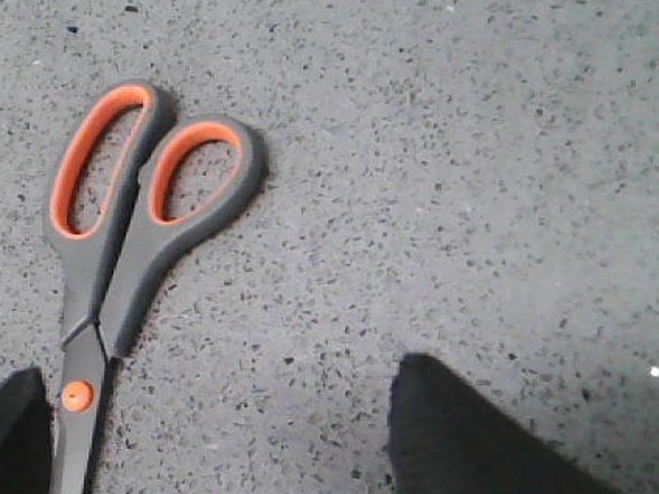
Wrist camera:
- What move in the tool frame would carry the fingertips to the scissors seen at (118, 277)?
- Move the gripper 0.035 m left, 0.041 m down and 0.137 m forward.
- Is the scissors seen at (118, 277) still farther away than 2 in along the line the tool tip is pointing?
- yes
